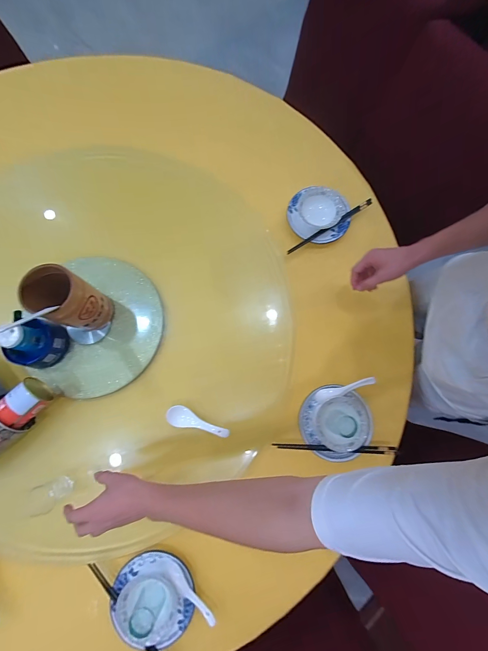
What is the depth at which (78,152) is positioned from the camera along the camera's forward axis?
0.79 meters

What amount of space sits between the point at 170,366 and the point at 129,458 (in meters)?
0.22

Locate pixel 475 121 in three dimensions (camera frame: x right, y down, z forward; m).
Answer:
(0.666, -0.587, 0.809)

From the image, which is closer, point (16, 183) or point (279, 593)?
point (279, 593)

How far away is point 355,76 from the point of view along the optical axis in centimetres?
122.8

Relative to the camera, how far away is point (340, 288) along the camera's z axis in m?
0.72

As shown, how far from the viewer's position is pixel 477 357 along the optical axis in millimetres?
508

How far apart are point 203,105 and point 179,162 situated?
0.566ft

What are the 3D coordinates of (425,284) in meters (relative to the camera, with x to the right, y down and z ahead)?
(0.454, -0.104, 0.703)

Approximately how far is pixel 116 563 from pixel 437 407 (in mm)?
799

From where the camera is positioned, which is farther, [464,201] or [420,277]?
[464,201]

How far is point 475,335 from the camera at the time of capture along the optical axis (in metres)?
0.51

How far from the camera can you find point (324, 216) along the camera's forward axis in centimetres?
72.5

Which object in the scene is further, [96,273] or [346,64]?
[346,64]

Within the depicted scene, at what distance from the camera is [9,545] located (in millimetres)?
595

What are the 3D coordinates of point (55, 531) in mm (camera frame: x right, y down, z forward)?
(-405, 442, 602)

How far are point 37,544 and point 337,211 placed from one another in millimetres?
1027

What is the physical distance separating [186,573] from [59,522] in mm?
295

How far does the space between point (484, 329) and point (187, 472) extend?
64.6cm

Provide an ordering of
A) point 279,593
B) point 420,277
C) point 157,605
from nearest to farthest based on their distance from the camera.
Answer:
1. point 157,605
2. point 279,593
3. point 420,277

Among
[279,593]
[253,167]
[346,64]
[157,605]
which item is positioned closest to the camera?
[157,605]

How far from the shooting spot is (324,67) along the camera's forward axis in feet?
3.87

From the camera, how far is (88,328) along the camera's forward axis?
2.093ft
